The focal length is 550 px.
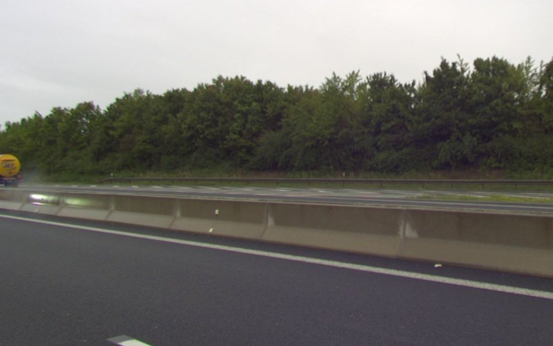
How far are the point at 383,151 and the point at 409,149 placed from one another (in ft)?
10.5

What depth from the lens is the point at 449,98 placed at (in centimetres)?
4859

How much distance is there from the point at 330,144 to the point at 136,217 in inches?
1767

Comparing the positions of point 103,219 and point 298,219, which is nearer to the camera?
point 298,219

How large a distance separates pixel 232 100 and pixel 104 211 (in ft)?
171

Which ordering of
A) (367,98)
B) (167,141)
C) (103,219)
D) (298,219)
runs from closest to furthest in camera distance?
(298,219)
(103,219)
(367,98)
(167,141)

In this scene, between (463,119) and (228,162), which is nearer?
(463,119)

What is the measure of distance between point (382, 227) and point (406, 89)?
47879 millimetres

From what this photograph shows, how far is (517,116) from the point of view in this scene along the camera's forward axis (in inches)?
1842

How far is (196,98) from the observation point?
238 feet

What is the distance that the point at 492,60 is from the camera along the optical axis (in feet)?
161

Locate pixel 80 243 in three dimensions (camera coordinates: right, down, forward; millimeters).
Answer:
(-4128, 1454, 12704)

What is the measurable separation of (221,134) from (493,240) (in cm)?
6380

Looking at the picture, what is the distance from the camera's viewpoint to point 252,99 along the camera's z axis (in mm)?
67847

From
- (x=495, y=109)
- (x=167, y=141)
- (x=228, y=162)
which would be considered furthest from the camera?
(x=167, y=141)

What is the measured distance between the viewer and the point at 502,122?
46025 millimetres

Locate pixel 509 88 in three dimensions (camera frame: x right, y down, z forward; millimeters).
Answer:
(20782, -7362, 46905)

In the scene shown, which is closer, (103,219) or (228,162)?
(103,219)

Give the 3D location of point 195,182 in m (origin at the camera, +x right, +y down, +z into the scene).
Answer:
(-8.68, 0.97, 63.77)

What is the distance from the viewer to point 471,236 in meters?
7.86

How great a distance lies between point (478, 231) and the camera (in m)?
7.78

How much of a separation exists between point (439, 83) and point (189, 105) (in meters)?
34.4

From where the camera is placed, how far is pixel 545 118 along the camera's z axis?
143 ft
